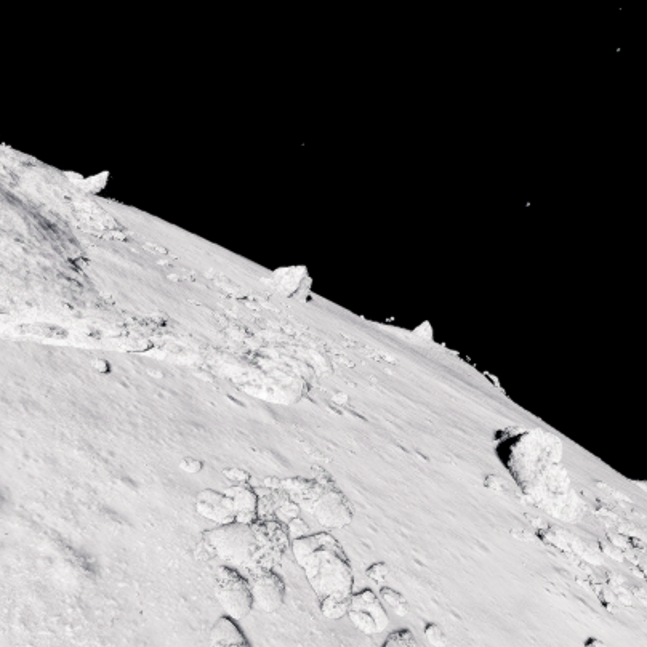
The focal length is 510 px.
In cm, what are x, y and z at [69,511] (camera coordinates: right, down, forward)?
(-477, 355, 1131)

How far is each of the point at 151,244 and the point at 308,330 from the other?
11227 mm

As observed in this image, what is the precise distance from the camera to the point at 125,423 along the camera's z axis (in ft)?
47.7

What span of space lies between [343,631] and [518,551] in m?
8.57

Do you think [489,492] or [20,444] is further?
[489,492]

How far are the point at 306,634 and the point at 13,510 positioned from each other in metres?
5.99

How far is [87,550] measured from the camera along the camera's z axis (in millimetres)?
10698

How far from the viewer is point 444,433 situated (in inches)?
973

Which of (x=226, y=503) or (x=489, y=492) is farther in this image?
(x=489, y=492)

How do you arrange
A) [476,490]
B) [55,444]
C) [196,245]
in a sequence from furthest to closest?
[196,245]
[476,490]
[55,444]

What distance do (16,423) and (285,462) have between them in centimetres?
689

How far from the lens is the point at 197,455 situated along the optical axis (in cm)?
1466

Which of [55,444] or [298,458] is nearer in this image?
[55,444]

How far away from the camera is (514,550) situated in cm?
1744

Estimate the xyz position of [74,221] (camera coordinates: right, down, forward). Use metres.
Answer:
(-13.12, -5.65, 29.41)

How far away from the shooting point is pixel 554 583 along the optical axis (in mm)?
16685

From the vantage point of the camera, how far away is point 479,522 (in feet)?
59.3

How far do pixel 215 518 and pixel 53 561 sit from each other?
10.8 feet

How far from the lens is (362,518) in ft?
50.4

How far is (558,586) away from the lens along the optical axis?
654 inches

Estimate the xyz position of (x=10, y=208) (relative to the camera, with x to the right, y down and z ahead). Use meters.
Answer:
(-12.02, -4.63, 21.68)

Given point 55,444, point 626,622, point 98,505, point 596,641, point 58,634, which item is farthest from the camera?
point 626,622

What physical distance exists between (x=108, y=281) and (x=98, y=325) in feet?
20.3
